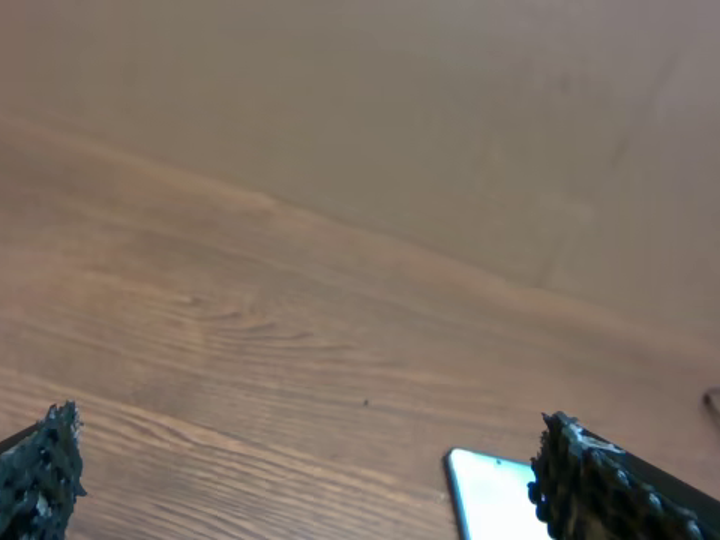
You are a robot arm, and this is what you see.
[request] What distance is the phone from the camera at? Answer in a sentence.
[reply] The camera is 30.0 centimeters from the phone.
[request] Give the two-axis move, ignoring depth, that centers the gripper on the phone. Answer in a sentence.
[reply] 11.3 centimeters right and 19.3 centimeters down should do it.
